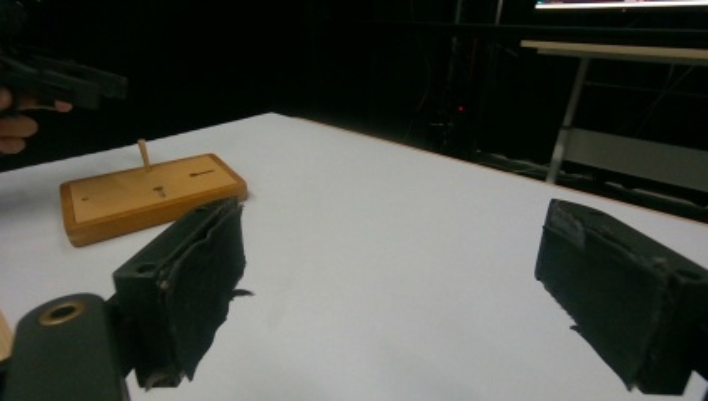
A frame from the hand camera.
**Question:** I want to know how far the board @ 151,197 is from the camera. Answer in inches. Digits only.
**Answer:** 14.7

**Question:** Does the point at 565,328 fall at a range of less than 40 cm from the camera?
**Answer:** yes

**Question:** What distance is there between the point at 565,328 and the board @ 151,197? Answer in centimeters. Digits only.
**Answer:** 38.8

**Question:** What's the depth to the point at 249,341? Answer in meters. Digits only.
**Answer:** 0.240

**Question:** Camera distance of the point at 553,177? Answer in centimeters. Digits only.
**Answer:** 166.8

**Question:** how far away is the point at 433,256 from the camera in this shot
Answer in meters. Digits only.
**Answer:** 0.327

